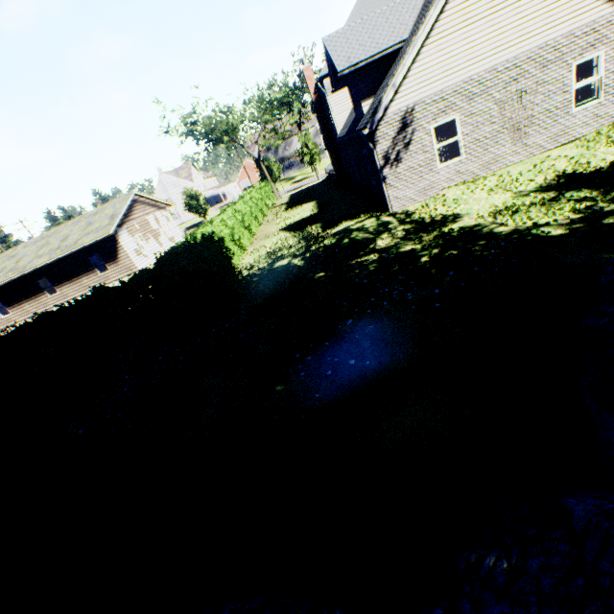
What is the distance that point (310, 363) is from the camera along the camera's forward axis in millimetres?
6336

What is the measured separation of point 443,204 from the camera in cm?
1070

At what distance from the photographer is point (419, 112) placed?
11336 millimetres

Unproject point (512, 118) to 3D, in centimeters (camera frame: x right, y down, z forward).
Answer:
(768, -703, 1145)

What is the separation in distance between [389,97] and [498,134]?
4.54 m

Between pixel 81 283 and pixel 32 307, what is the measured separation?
5.17m

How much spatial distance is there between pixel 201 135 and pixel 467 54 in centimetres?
3333

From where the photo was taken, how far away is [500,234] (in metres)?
7.88

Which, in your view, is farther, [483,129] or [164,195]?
[164,195]

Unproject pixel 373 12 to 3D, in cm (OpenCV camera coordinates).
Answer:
(259, -1143, 1193)

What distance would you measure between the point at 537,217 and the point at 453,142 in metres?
5.96

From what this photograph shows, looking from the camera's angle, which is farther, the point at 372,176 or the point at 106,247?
the point at 106,247

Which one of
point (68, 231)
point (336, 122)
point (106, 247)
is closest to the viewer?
point (336, 122)

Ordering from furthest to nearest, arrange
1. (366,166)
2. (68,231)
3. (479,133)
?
1. (68,231)
2. (366,166)
3. (479,133)

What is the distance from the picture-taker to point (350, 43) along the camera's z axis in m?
11.8

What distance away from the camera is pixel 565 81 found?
1096 centimetres

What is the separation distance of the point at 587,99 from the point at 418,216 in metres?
8.07

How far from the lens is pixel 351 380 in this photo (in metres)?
5.42

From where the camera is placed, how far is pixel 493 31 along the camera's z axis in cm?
1031

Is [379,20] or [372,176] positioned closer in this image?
[379,20]

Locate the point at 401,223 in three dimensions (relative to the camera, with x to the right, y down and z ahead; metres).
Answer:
(3.43, -3.05, 11.16)

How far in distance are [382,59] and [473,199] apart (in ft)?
21.6

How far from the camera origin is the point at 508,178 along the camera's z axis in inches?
416
